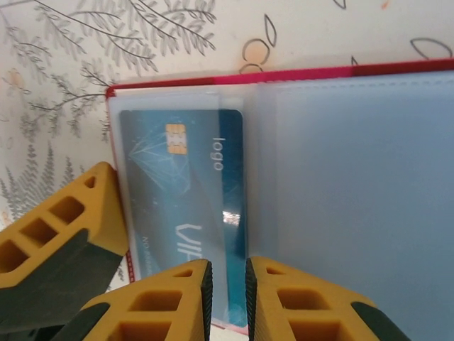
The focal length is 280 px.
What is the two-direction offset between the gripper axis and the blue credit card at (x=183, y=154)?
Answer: 0.7 inches left, 1.3 inches up
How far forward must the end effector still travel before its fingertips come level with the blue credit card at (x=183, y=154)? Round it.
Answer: ~1 inch
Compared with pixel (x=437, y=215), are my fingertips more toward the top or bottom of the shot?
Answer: bottom
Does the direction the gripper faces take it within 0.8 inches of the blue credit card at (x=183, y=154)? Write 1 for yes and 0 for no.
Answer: 0
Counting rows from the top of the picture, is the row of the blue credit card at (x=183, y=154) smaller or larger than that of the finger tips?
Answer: smaller
